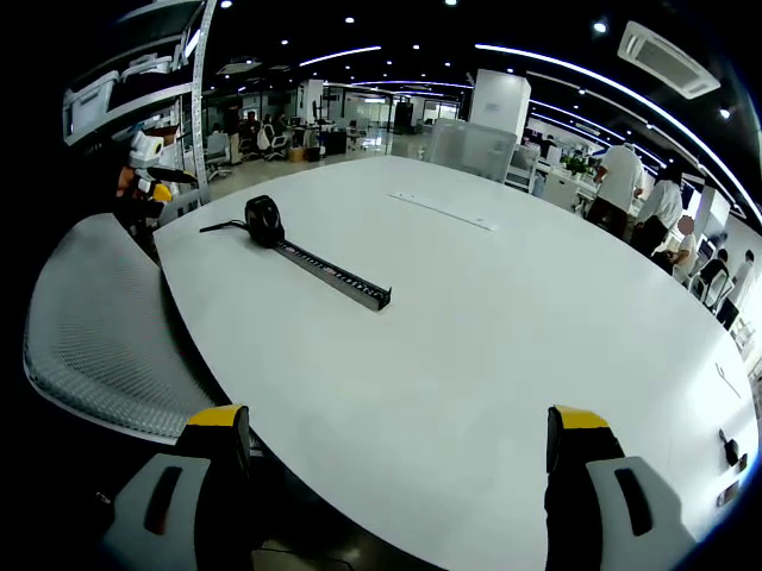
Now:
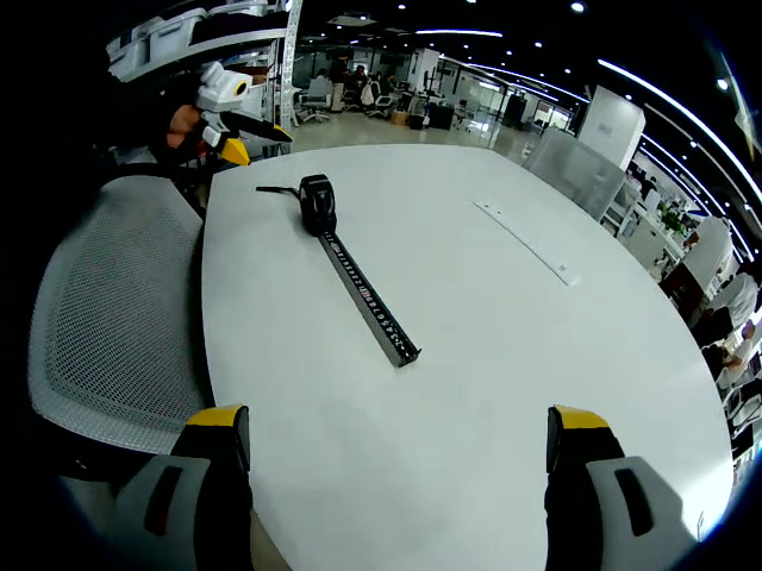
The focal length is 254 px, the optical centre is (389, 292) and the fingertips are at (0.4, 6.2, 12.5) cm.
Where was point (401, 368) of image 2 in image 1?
[380, 310]
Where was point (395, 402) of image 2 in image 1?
[386, 334]
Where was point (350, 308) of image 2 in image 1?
[319, 284]
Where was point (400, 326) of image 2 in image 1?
[367, 281]
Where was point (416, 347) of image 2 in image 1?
[386, 290]
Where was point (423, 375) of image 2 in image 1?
[399, 310]
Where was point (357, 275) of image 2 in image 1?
[317, 261]
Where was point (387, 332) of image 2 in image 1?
[359, 288]
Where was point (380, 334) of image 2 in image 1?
[353, 293]
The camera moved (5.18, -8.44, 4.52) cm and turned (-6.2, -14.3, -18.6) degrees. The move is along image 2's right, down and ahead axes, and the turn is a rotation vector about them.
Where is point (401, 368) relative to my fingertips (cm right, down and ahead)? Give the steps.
Match in image 1: (380, 310)
Lens distortion: small
Corrected for the turn = (380, 310) rotated by (6.2, 14.3, 18.6) degrees = (442, 289)
Shift in y = 289 - 368 = -79 px
Pixels from centre = 289 - 292 = -3 px
Depth = (focal length · move down - pixels from centre · move ahead) / shift = (254 · (-8.44) - (-3) · 4.52) / (-79) = (-2143.76 - (-13.56)) / (-79) = -2130.2 / (-79) = 27.0 cm
Right of the camera ≈ 1.3 cm
Down from the camera ≈ 8.3 cm
From the fingertips = (right, down, depth) - fingertips = (1.3, 8.3, 27.0) - (0.4, 6.2, 12.5) = (0.9, 2.1, 14.5) cm
Would closing now pinch that exact spot? no
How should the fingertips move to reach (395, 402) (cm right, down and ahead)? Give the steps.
Match in image 1: (386, 334)
Lens distortion: too large to triangulate
Depth ≈ 24.2 cm
Right of the camera ≈ 0.6 cm
Down from the camera ≈ 11.2 cm
From the fingertips = (right, down, depth) - fingertips = (0.6, 11.2, 24.2) - (0.4, 6.2, 12.5) = (0.2, 5.0, 11.7) cm
Would closing now pinch that exact spot? no
